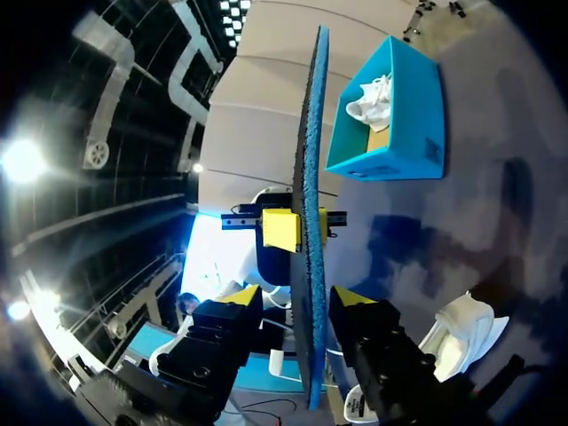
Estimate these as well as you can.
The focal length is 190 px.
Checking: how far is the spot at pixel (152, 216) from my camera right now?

377.9 cm, roughly.

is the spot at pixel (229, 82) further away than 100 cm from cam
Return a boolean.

true

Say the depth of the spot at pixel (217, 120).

That's 151.6 cm.

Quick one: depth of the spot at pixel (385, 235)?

Around 43.7 cm.

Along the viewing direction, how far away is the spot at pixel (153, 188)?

Depth: 365.2 cm.

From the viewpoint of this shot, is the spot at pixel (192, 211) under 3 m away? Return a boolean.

false

